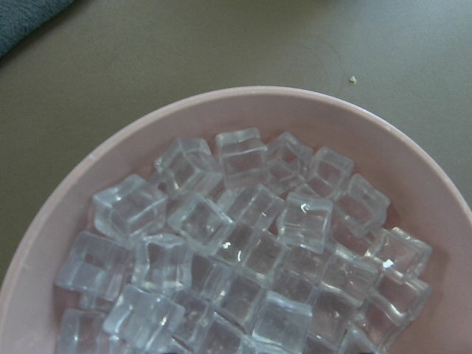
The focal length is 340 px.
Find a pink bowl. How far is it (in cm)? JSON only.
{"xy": [430, 208], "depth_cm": 16.3}
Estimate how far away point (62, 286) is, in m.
0.14
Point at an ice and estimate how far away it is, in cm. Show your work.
Pixel: (130, 208)
Edge pixels: (98, 230), (159, 190)
Apparent size = √((159 - 98)² + (230 - 190)²) = 73 px
Real size ≈ 3.0 cm
Distance from the camera = focal length × real size / apparent size = 340 × 3.0 / 73 = 14.0 cm
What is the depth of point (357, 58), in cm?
26.6
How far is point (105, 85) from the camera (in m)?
0.22
